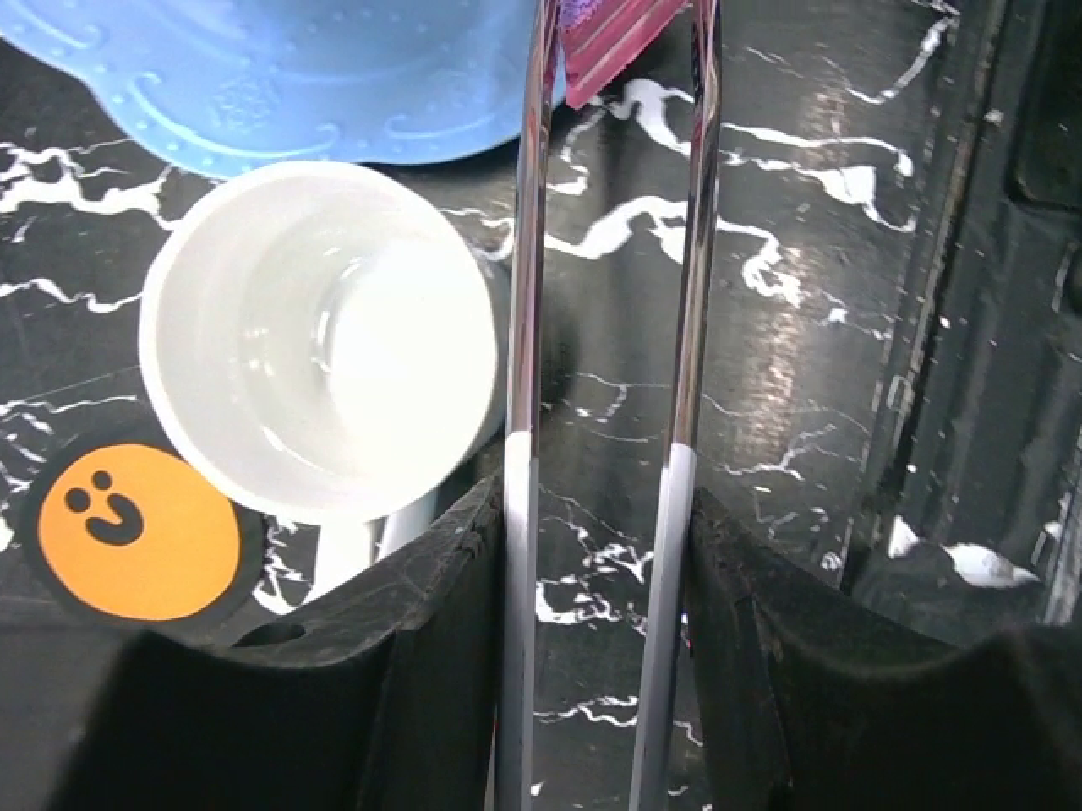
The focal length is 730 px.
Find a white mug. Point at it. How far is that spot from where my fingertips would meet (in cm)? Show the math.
Where the fingertips would meet: pixel (595, 499), depth: about 14.9 cm
White mug: pixel (328, 304), depth: about 25.5 cm
Forward = object depth - fingertip depth = 25.5 - 14.9 = 10.6 cm
Right of the fingertips: about -9.5 cm
Down from the fingertips: about -5.5 cm
Total distance = sqrt(forward^2 + right^2 + down^2) = sqrt(10.6^2 + (-9.5)^2 + (-5.5)^2) = 15.3 cm
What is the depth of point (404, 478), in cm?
18.2
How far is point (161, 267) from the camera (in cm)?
17.4
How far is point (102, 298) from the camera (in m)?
0.263
